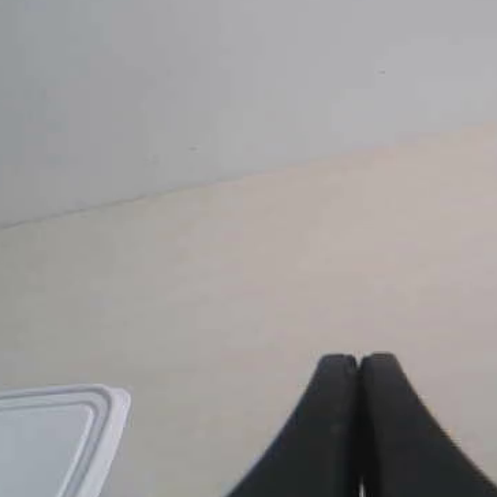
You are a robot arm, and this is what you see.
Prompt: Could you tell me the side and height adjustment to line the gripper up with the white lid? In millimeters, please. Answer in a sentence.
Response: Adjust 174 millimetres to the left and 169 millimetres down.

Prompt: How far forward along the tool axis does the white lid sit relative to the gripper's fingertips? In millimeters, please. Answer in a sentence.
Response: The white lid is 185 millimetres ahead.

